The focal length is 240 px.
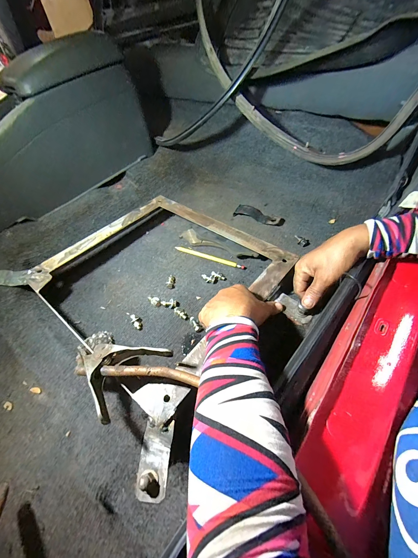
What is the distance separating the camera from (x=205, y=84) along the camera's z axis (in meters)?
0.610

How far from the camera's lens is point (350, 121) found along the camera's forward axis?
1.755ft

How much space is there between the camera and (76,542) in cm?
29.7

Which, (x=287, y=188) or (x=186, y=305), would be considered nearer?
(x=186, y=305)

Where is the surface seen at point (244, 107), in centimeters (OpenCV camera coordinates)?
(7.9, -37.4, 53.1)

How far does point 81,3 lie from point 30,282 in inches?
42.07

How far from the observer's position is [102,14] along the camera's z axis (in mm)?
856

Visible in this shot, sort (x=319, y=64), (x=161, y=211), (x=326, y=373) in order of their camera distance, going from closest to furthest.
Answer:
1. (x=326, y=373)
2. (x=319, y=64)
3. (x=161, y=211)

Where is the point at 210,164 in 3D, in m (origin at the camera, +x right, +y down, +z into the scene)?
(0.006, -0.359, 0.762)

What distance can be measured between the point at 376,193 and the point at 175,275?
0.495m

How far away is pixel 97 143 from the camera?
0.601 m

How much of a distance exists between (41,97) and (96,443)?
61.2cm

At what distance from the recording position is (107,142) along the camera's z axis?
0.616 metres

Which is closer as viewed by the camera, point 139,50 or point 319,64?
point 319,64

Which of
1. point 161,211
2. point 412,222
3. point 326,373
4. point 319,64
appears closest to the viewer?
point 326,373

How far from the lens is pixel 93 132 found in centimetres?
58.4

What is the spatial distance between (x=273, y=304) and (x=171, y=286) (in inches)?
8.29

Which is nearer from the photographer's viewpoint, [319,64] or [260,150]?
[319,64]

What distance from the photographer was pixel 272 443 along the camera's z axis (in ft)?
0.631

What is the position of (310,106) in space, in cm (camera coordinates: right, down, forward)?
(22.8, -38.8, 54.7)

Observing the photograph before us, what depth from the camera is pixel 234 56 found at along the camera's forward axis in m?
0.563

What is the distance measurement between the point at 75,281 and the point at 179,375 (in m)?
0.386

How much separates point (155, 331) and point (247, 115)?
0.507 meters
